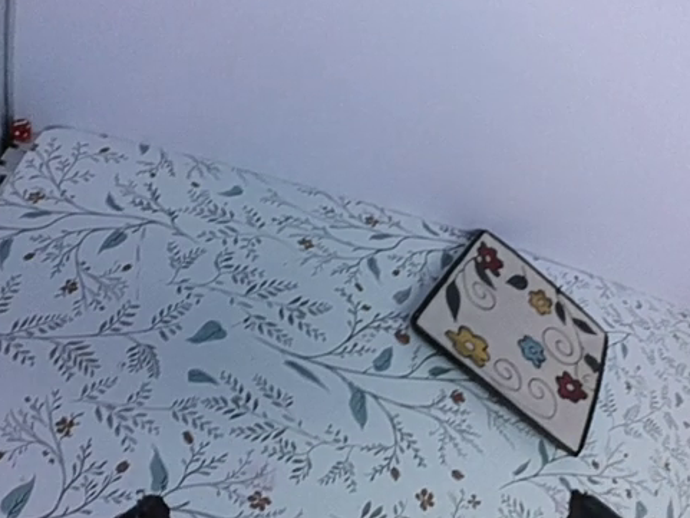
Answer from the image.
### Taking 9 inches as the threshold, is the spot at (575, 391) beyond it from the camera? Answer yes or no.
yes

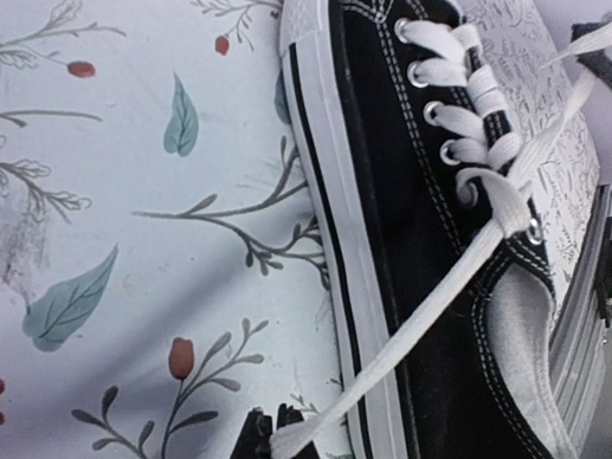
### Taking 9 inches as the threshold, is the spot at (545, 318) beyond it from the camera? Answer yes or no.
no

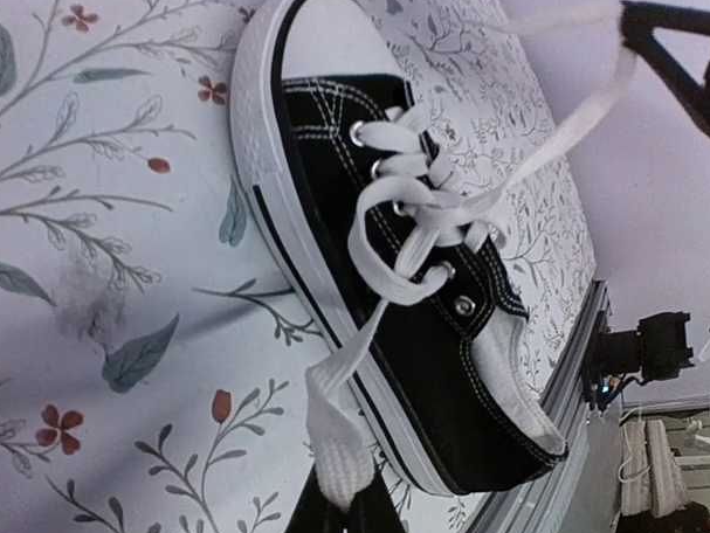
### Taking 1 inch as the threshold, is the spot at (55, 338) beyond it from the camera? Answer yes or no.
yes

